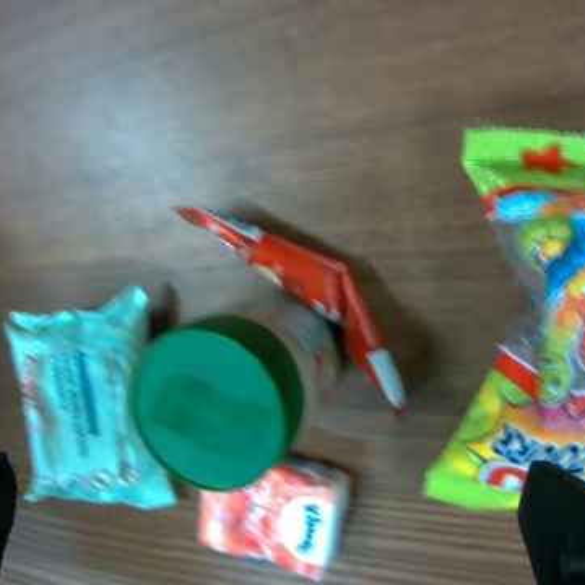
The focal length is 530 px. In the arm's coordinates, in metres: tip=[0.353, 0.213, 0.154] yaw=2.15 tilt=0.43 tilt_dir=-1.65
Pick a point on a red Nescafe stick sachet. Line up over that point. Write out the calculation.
Red Nescafe stick sachet: at (312, 277)
Where the gripper would land: (389, 306)
Gap right in the picture ≈ -0.033 m
Gap up in the picture ≈ 0.015 m
Picture right, in the arm's axes = (cos(yaw), sin(yaw)) = (cos(2.15), sin(2.15)) = (-0.547, 0.837)
Picture up, in the arm's axes = (-sin(yaw), cos(yaw)) = (-0.837, -0.547)
Move = gap right * picture right + gap up * picture up = -0.033 * (-0.547, 0.837) + 0.015 * (-0.837, -0.547) = (0.005, -0.036) m
New position = tip + move = (0.353, 0.213) + (0.005, -0.036) = (0.358, 0.177) m
Distance to move = sqrt(0.005^2 + (-0.036)^2) = 0.036 m
Lined up to begin with (within 0.02 m)? 0.036 >= 0.02, so no
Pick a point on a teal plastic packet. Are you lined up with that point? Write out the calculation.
Teal plastic packet: at (78, 348)
Where the gripper would land: (389, 306)
Gap right in the picture ≈ -0.153 m
Gap up in the picture ≈ -0.027 m
Picture right, in the arm's axes = (cos(yaw), sin(yaw)) = (cos(2.15), sin(2.15)) = (-0.547, 0.837)
Picture up, in the arm's axes = (-sin(yaw), cos(yaw)) = (-0.837, -0.547)
Move = gap right * picture right + gap up * picture up = -0.153 * (-0.547, 0.837) + (-0.027) * (-0.837, -0.547) = (0.106, -0.113) m
New position = tip + move = (0.353, 0.213) + (0.106, -0.113) = (0.459, 0.100) m
Distance to move = sqrt(0.106^2 + (-0.113)^2) = 0.155 m
Lined up (within 0.02 m)? 0.155 >= 0.02, so no
